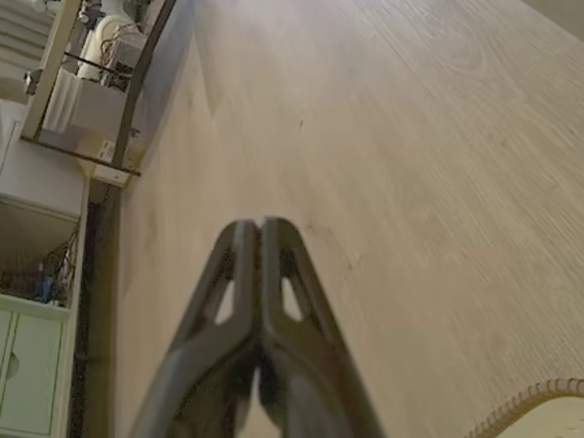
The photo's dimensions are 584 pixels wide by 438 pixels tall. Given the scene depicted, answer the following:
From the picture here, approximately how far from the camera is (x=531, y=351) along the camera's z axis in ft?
2.149

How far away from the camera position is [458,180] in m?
0.805

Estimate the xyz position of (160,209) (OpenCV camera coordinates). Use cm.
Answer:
(-41.8, -2.9, 205.3)

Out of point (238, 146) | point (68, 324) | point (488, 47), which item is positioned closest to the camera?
point (488, 47)

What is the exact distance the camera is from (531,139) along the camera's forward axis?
27.88 inches

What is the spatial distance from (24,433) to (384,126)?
1.315 metres

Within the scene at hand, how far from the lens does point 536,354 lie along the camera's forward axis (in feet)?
2.128

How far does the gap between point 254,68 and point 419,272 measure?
91.1cm

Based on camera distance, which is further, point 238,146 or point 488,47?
point 238,146

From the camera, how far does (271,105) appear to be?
1423 mm

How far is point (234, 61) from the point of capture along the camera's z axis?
1.753 m

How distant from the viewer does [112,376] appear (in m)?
2.028

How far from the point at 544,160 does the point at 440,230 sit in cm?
16.5

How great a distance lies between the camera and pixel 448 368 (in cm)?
75.0

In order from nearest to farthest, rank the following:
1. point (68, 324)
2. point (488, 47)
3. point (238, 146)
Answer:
point (488, 47), point (238, 146), point (68, 324)

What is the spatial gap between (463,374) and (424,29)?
492 mm

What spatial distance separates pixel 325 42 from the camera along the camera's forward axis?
4.087 feet

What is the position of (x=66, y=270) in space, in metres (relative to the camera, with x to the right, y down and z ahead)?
(-0.783, 0.181, 2.251)

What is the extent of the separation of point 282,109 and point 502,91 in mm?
645

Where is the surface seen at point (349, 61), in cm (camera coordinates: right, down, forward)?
(10.2, -27.9, 113.2)

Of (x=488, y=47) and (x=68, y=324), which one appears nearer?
(x=488, y=47)

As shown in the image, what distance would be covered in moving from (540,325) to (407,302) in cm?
20.9
